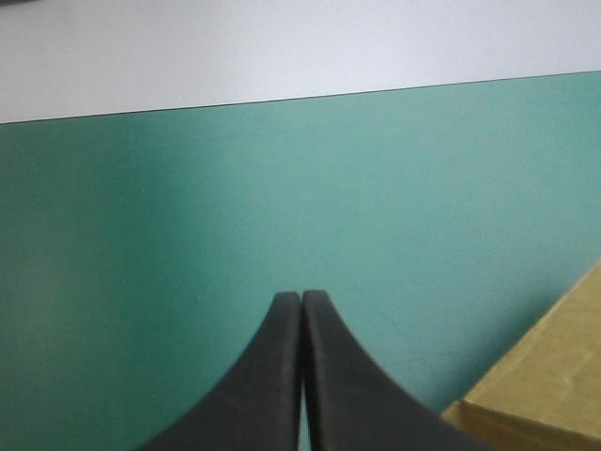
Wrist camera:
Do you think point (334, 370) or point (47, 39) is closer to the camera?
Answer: Point (334, 370).
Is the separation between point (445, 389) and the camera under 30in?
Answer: Yes.
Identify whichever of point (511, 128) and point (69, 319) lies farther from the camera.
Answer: Point (511, 128).
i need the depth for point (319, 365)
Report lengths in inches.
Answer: 3.2in.
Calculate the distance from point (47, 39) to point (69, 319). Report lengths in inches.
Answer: 15.0in.
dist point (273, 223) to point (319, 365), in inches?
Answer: 14.4in.
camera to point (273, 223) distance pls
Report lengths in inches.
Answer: 17.6in.
